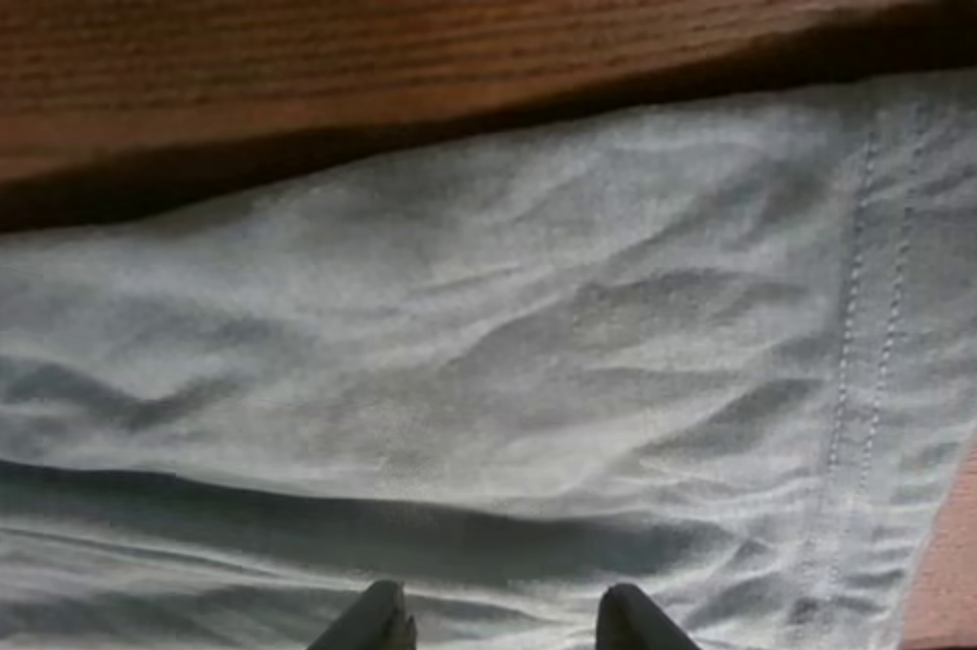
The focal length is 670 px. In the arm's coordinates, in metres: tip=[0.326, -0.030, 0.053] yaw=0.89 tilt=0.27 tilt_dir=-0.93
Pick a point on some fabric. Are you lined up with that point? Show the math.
Fabric: pixel (518, 369)
Where the gripper would land: (520, 372)
Offset right in the image ≈ -0.001 m
Offset up in the image ≈ -0.001 m
Image right, in the arm's axes = (cos(yaw), sin(yaw)) = (cos(0.89), sin(0.89)) = (0.629, 0.777)
Image up, in the arm's axes = (-sin(yaw), cos(yaw)) = (-0.777, 0.629)
Move = offset right · image right + offset up · image up = -0.001 · (0.629, 0.777) + (-0.001) · (-0.777, 0.629) = (0.000, -0.001) m
Goal = tip + move = (0.326, -0.030) + (0.000, -0.001) = (0.326, -0.031) m
Distance to move = √(0.000² + (-0.001)²) = 0.001 m
Lined up (within 0.02 m)? 0.001 < 0.02, so yes
